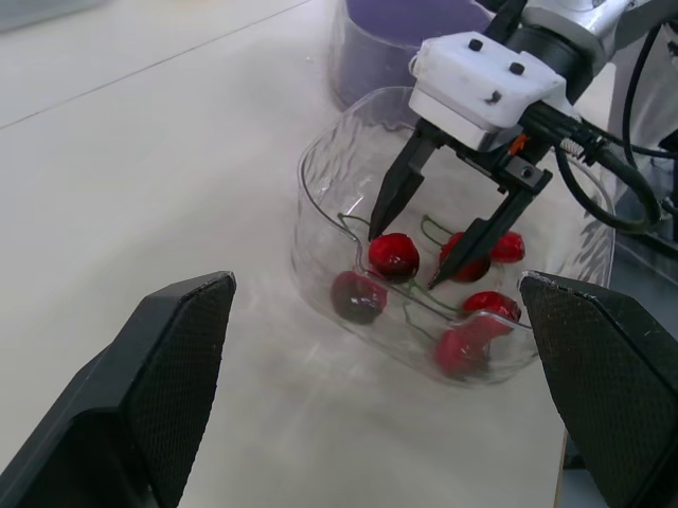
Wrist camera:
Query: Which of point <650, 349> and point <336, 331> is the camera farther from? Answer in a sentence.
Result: Point <336, 331> is deeper.
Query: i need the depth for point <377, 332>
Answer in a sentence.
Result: Its depth is about 226 mm.
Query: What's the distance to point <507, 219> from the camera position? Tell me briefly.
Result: Around 214 mm.
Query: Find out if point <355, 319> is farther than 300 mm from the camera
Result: No
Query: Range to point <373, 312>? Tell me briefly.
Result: About 226 mm.
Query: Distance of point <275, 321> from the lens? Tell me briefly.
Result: Looks like 218 mm.
